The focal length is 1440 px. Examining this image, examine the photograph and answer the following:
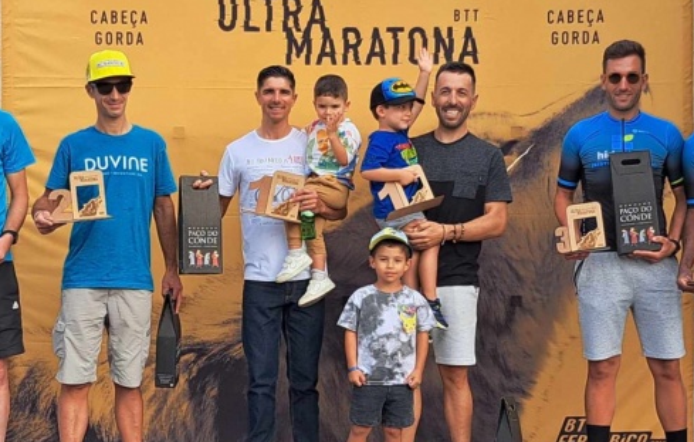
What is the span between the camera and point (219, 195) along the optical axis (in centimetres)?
645

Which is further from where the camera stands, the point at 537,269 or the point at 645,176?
the point at 537,269

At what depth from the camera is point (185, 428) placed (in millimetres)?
6909

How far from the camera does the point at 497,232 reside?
634cm

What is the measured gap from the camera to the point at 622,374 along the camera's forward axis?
6.92 m

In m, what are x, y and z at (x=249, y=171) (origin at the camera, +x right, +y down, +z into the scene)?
(-0.44, -0.22, 6.42)

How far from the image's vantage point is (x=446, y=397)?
21.0 feet

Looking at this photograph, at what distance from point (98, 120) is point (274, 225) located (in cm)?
90

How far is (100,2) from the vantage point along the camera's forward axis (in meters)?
6.92

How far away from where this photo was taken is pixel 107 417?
6909 millimetres

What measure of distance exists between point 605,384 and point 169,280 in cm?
195

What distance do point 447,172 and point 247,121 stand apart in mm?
1148

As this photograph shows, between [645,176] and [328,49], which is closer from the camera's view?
[645,176]

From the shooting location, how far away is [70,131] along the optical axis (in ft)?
22.6

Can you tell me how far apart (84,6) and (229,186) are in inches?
48.0

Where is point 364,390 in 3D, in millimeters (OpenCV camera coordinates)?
(72, 709, 6023)

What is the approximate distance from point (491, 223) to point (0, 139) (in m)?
2.13

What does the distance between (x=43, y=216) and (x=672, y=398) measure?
276cm

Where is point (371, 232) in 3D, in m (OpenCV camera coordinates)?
(0.12, 0.06, 7.00)

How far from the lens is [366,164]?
20.6 feet
